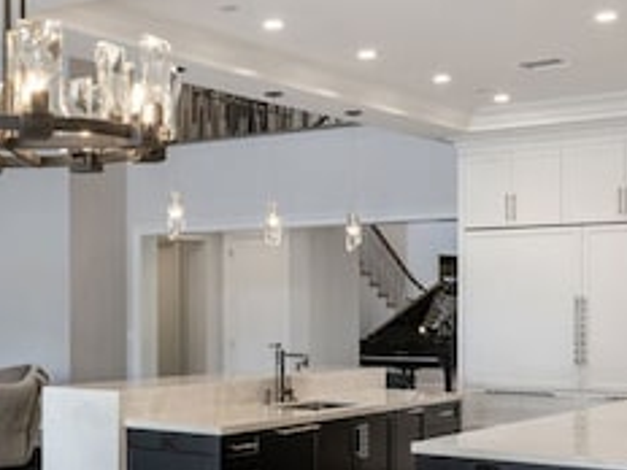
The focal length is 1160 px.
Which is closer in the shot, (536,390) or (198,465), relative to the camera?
(198,465)

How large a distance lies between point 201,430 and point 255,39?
7.10ft

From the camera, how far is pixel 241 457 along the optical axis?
5635 mm

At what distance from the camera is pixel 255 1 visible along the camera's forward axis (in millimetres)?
5614

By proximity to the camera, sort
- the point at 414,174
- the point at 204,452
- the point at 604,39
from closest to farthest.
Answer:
1. the point at 204,452
2. the point at 604,39
3. the point at 414,174

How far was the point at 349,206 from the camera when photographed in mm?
11435

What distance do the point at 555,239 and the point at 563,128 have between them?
0.78m

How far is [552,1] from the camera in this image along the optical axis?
579cm

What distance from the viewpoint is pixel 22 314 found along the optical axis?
12417 mm

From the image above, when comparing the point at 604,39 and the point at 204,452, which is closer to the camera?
the point at 204,452

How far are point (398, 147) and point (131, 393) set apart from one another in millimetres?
5925

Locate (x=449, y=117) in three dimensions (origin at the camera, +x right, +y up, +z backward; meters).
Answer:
(0.94, 0.82, -8.63)

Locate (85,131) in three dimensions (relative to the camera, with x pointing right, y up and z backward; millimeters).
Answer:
(-561, 257, -2847)

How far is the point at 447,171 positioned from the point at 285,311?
2686 millimetres

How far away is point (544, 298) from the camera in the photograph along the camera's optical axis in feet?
28.6

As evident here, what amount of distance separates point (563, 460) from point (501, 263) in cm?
443

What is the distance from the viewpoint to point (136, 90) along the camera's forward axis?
3.21m

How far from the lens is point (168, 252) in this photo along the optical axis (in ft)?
43.8

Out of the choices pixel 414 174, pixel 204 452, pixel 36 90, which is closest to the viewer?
pixel 36 90

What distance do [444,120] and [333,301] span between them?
4966 mm

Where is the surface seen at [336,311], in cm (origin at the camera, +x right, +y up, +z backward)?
(24, -87, -1324)

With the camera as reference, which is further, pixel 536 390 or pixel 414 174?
pixel 414 174

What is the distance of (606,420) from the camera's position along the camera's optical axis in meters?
5.98
